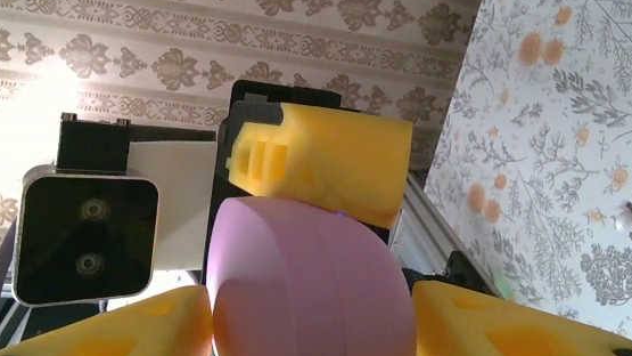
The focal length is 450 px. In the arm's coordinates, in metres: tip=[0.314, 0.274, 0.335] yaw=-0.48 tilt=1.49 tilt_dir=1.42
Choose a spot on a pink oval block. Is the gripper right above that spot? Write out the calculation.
Pink oval block: at (314, 309)
Going straight down, the gripper lands at: (311, 302)
Offset right in the image: about 0.020 m
Offset up in the image: about -0.011 m
Image right, in the arm's axes = (cos(yaw), sin(yaw)) = (cos(-0.48), sin(-0.48)) = (0.887, -0.462)
Image up, in the arm's axes = (-sin(yaw), cos(yaw)) = (0.462, 0.887)
Move = offset right * image right + offset up * image up = 0.020 * (0.887, -0.462) + (-0.011) * (0.462, 0.887) = (0.013, -0.019) m
Goal = tip + move = (0.314, 0.274) + (0.013, -0.019) = (0.327, 0.255) m
Length of the move = sqrt(0.013^2 + (-0.019)^2) = 0.023 m
Lined up (within 0.02 m)? 0.023 >= 0.02, so no
